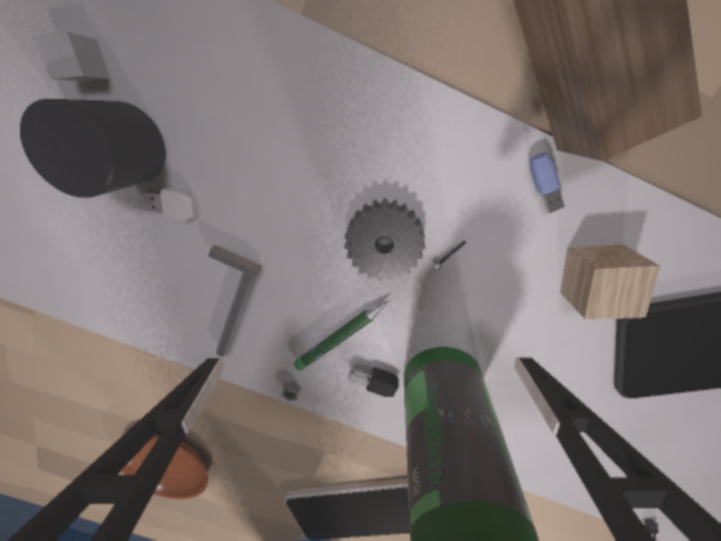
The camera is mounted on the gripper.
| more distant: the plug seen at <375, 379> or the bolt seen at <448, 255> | plug |
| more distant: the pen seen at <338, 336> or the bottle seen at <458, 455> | pen |
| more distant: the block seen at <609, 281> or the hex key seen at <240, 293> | hex key |
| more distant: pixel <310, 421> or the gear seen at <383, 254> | pixel <310, 421> |
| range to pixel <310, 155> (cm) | 18.9 |
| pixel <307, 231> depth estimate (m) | 0.208 |
